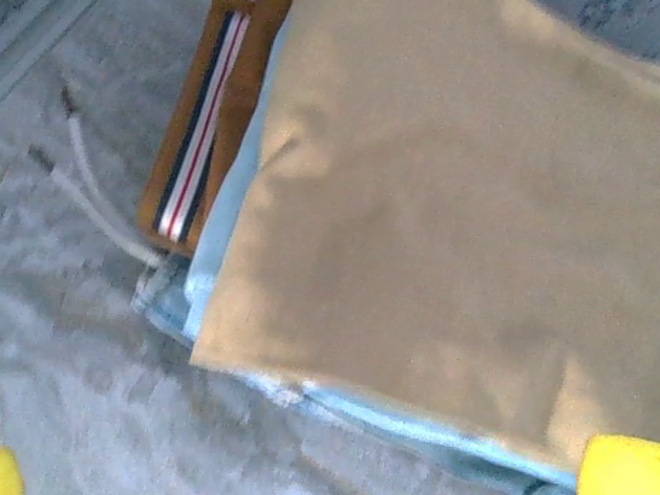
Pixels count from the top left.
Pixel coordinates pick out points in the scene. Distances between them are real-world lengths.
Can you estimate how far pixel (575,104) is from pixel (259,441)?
26.4cm.

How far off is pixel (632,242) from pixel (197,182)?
22.9cm.

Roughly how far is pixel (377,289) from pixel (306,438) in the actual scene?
16.1cm.

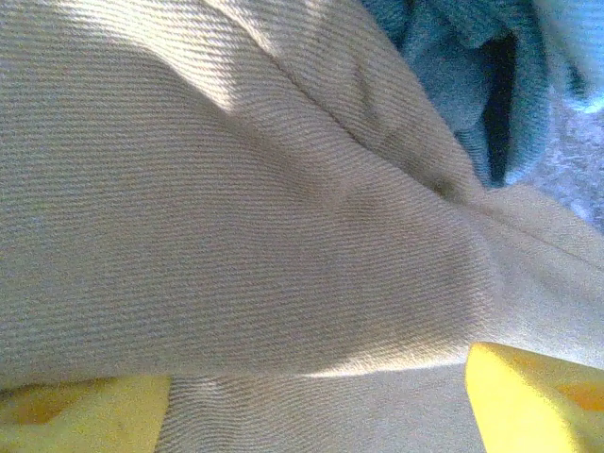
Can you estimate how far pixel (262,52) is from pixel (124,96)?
3.2cm.

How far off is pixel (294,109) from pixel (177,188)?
3.3cm.

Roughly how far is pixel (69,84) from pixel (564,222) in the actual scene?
17.8cm.

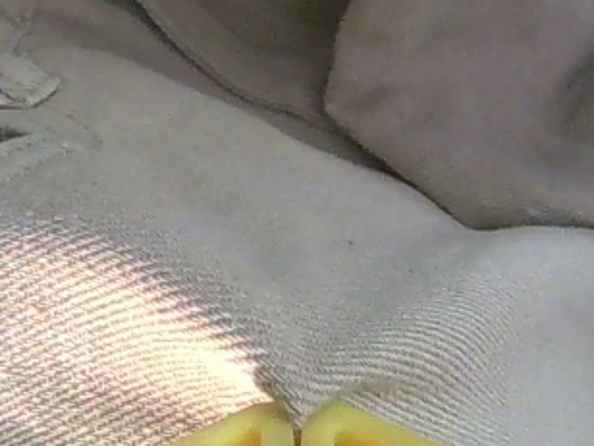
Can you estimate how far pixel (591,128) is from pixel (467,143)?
5.4cm.

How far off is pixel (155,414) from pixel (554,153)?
19.2cm.

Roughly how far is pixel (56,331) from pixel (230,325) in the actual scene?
2.6cm.

